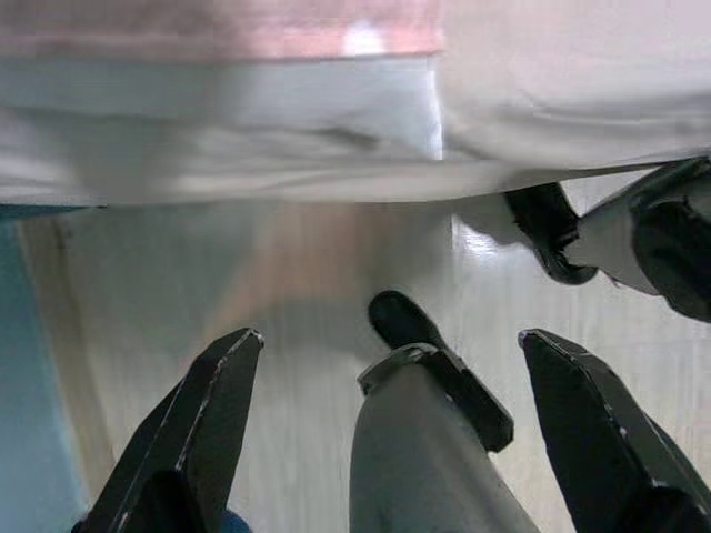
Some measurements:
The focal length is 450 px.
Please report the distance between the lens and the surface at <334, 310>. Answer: 64.1 cm
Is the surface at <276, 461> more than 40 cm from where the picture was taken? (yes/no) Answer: yes
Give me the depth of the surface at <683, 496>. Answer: 6.5 cm
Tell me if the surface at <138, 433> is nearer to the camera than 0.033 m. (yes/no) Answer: no
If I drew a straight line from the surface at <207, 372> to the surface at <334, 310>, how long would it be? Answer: 55.7 cm
